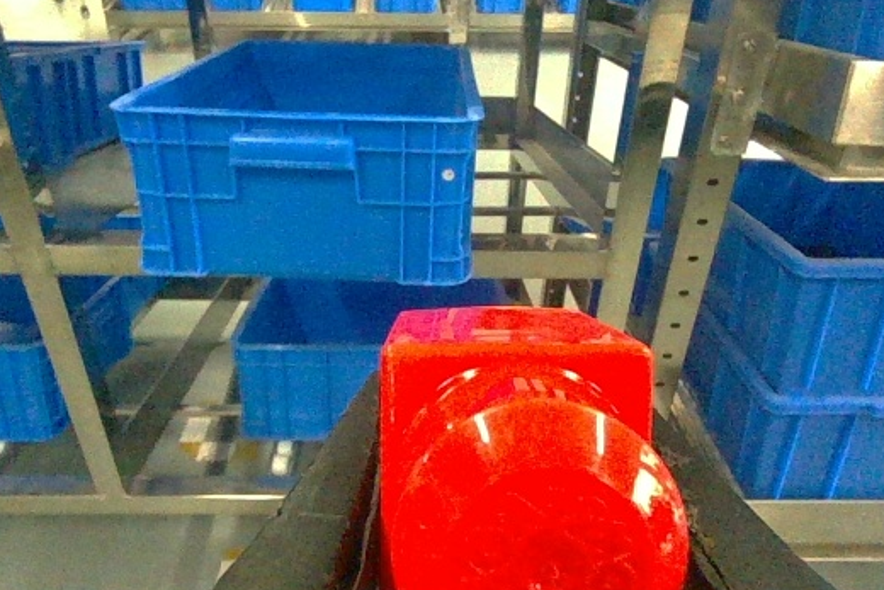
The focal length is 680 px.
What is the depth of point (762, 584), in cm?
6.2
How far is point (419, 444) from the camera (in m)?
0.070
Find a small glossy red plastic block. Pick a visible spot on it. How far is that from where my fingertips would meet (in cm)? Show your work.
Where the fingertips would meet: at (488, 402), depth: about 10.1 cm
Small glossy red plastic block: at (534, 522), depth: about 6.3 cm
Forward = object depth - fingertip depth = 6.3 - 10.1 = -3.8 cm
Right of the fingertips: about 0.1 cm
Down from the fingertips: about 0.3 cm
Distance = sqrt(forward^2 + right^2 + down^2) = sqrt((-3.8)^2 + 0.1^2 + 0.3^2) = 3.8 cm
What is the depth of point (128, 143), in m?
0.599
